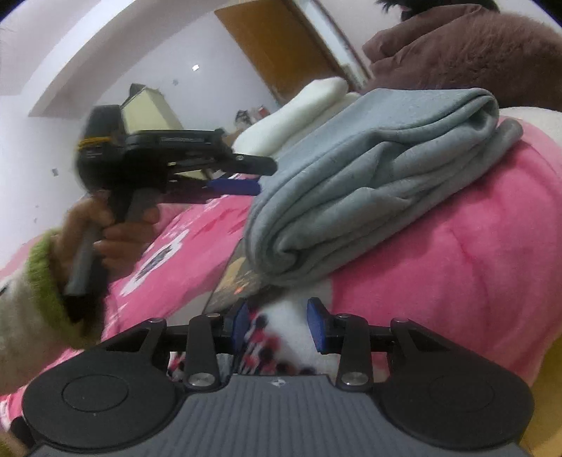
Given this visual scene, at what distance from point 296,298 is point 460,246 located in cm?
12.1

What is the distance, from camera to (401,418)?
41mm

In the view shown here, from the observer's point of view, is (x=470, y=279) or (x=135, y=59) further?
(x=135, y=59)

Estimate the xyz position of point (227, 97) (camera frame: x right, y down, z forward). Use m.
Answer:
(-0.529, -1.449, 2.327)

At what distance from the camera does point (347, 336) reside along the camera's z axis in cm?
8.2

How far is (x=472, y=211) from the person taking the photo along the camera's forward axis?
14.7cm

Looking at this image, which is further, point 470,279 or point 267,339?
point 267,339

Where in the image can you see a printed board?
(235,281)

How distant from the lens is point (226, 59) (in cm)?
216.9

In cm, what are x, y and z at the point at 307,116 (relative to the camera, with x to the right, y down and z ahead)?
(3.9, -18.2, 35.0)

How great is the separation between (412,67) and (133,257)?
440mm

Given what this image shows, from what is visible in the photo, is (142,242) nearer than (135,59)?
Yes

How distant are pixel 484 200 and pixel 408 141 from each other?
0.072 meters

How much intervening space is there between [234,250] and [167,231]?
0.823m

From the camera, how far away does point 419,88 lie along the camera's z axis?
28.1cm

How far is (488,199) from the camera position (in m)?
0.143

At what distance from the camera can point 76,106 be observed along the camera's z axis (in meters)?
2.151

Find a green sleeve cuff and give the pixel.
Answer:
(39, 281)

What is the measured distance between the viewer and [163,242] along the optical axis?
0.796 m
